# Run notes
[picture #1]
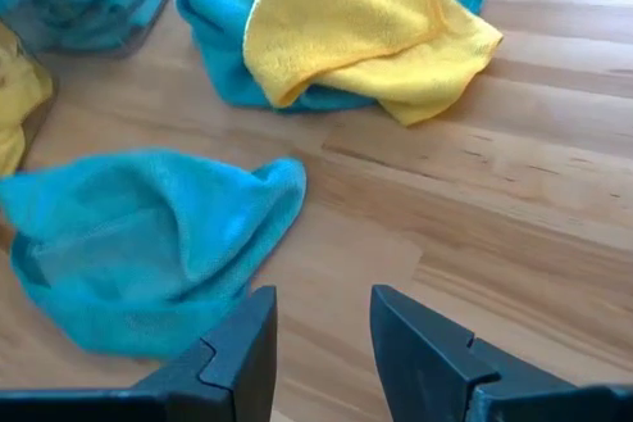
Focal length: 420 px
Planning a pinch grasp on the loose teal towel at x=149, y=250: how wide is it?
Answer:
6.0 inches.
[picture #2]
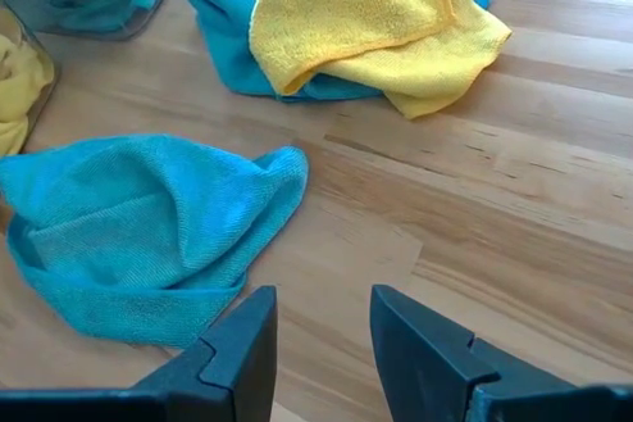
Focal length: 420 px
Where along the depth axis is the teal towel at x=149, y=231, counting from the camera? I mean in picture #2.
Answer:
11.7 inches.
